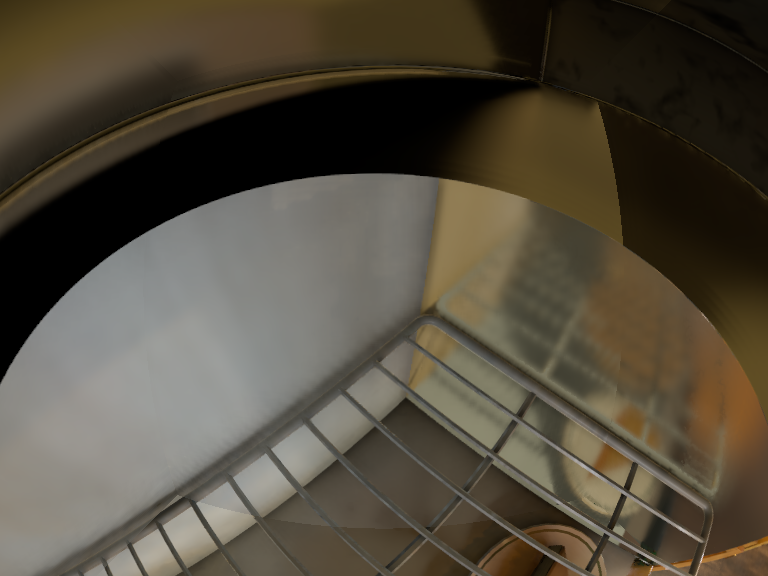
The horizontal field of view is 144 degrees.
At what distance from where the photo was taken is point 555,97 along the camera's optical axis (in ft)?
0.31

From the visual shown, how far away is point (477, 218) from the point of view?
164 mm

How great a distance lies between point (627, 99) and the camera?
0.20 metres

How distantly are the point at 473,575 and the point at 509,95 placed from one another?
34.7 centimetres

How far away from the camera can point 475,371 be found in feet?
0.77

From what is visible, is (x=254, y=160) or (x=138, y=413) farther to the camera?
(x=138, y=413)

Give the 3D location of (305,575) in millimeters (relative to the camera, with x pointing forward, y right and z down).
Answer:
(100, -39, 142)

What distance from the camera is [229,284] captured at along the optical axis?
4.01 inches

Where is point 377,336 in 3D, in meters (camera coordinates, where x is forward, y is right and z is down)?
(0.213, -0.005, 0.034)

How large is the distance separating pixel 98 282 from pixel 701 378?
0.846 feet

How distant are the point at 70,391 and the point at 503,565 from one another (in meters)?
0.35

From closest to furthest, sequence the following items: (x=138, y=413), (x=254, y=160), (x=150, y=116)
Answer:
(x=254, y=160)
(x=150, y=116)
(x=138, y=413)

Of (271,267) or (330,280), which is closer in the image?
(271,267)

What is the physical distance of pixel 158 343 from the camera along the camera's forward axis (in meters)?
0.09

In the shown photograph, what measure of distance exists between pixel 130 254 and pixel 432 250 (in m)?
0.17

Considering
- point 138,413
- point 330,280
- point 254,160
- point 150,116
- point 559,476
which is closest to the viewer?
point 254,160

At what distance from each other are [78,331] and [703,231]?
0.13m

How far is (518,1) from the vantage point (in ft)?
0.50

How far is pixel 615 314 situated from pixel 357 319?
146 millimetres

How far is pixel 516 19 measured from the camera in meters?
0.17

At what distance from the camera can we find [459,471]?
287mm

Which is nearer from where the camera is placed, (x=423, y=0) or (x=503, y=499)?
(x=423, y=0)

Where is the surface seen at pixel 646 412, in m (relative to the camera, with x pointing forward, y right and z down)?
(0.128, 0.161, 0.077)
